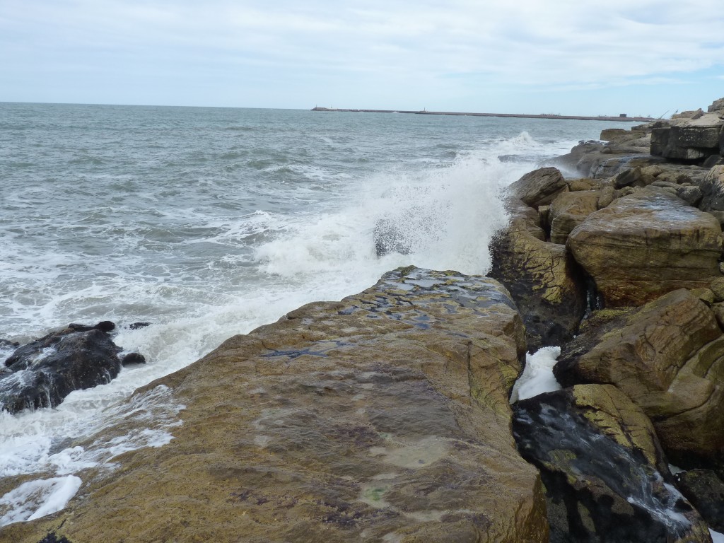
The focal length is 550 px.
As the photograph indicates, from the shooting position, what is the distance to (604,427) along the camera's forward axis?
3.63 metres

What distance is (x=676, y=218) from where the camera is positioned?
5.79 metres

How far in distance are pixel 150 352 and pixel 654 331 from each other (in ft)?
16.4

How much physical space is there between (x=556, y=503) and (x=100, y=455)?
8.21ft

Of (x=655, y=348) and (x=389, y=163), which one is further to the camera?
(x=389, y=163)

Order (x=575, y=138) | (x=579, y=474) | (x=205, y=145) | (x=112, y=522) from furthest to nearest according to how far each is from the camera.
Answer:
1. (x=575, y=138)
2. (x=205, y=145)
3. (x=579, y=474)
4. (x=112, y=522)

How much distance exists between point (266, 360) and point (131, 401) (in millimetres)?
883

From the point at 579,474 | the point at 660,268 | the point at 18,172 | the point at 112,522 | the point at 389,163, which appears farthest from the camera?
the point at 389,163

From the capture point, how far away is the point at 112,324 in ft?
21.2

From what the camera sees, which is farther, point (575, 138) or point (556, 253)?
point (575, 138)

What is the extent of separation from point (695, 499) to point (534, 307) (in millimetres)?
2701

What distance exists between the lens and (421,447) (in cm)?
260

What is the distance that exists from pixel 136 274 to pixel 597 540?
25.4ft

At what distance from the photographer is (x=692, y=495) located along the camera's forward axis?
360 centimetres

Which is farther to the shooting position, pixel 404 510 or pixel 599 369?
pixel 599 369

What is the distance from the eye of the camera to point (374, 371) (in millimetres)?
3398

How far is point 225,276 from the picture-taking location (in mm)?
8633

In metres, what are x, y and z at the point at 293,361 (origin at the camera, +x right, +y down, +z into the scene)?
(-0.45, 0.59, 3.59)

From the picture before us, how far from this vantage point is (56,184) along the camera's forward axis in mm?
16547

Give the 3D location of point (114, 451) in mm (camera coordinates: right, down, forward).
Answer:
(-1250, 910, 2760)

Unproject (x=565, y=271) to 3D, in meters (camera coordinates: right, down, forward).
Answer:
(2.33, 0.00, 6.22)

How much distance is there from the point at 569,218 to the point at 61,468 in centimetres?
633

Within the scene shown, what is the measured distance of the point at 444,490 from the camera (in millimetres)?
2256
